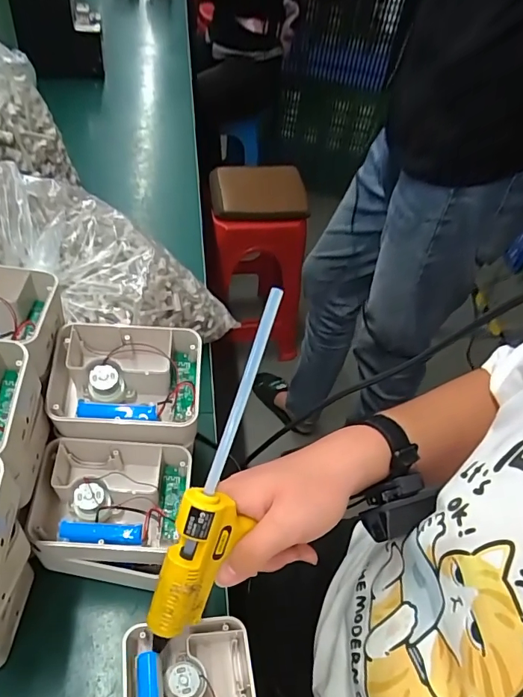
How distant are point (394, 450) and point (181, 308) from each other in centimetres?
30.0

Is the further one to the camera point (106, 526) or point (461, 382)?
point (461, 382)

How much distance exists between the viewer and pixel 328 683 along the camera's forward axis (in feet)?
1.180

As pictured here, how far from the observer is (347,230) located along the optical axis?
3.467 feet

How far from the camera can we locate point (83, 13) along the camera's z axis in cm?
121.2

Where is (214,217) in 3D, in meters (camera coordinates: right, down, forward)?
(-0.147, -0.326, 1.431)

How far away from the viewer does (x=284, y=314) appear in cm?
166.1

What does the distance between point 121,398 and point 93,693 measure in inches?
9.96

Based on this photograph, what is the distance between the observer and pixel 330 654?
0.387 m

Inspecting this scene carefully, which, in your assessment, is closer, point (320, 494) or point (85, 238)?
point (320, 494)

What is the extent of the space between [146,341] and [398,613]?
0.319 metres

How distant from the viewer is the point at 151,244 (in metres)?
0.538

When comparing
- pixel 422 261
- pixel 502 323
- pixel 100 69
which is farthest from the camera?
pixel 502 323

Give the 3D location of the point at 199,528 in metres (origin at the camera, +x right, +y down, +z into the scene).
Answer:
(-0.041, 0.120, 0.274)

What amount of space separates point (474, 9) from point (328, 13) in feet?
6.581

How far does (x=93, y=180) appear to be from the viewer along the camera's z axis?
58.79 inches

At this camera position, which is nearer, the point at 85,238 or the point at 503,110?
the point at 85,238

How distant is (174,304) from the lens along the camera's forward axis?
1.763 ft

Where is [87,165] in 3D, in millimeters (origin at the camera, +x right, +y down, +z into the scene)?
(-513, -479, 1454)

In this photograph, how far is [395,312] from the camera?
0.877 m

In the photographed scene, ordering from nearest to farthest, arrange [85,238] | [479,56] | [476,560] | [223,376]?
[476,560], [85,238], [479,56], [223,376]

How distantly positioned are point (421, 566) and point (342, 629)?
127 millimetres

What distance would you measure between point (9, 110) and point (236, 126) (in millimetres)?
1614
